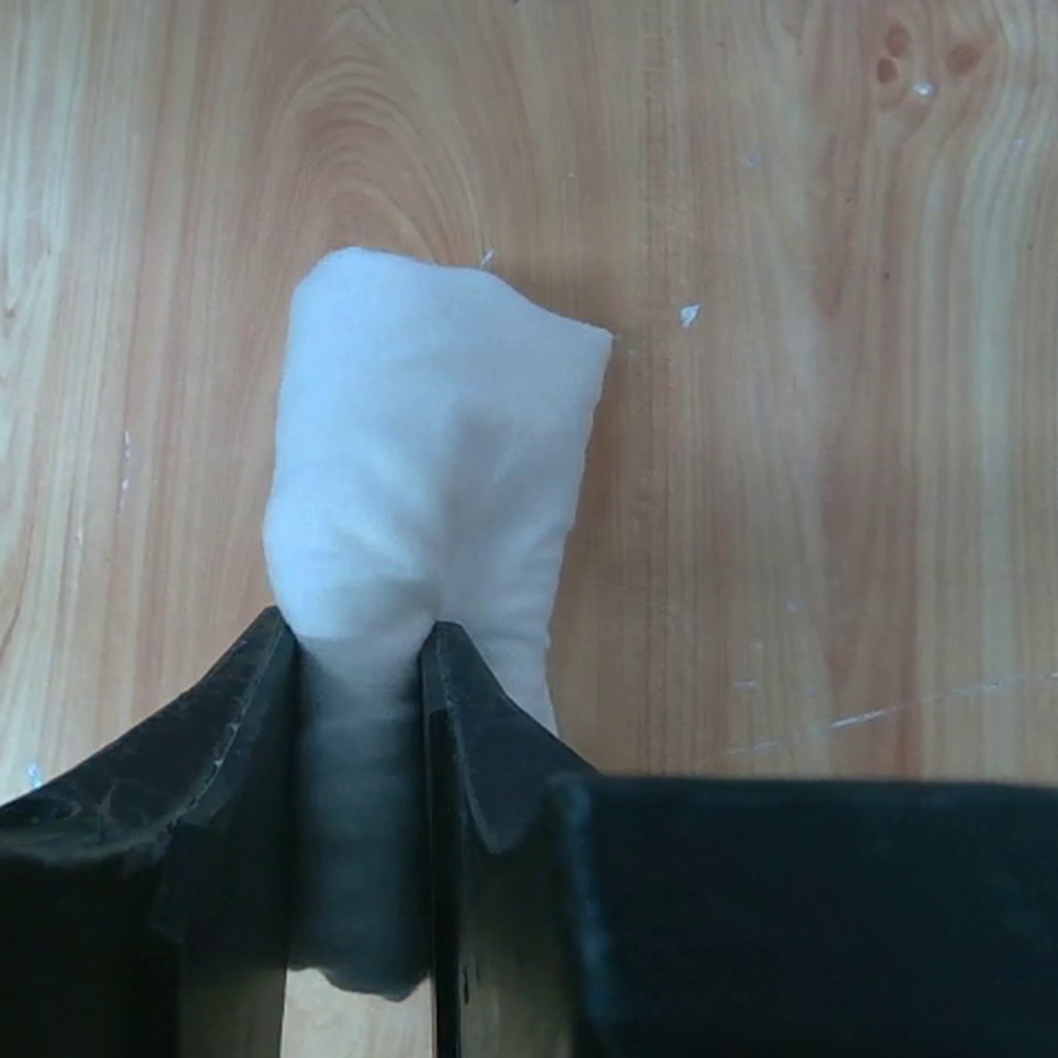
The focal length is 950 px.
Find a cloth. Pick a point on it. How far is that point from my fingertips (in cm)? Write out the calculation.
Where the fingertips would meet: pixel (367, 638), depth ≈ 14.9 cm
Cloth: pixel (444, 380), depth ≈ 13.6 cm
Ahead = object depth - fingertip depth = 13.6 - 14.9 = -1.3 cm
Right of the fingertips ≈ 1.2 cm
Down from the fingertips ≈ -3.9 cm
Distance = √(ahead² + right² + down²) = √((-1.3)² + 1.2² + (-3.9)²) = 4.3 cm
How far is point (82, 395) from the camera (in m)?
0.214
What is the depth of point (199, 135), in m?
0.210
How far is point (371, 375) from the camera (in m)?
0.135
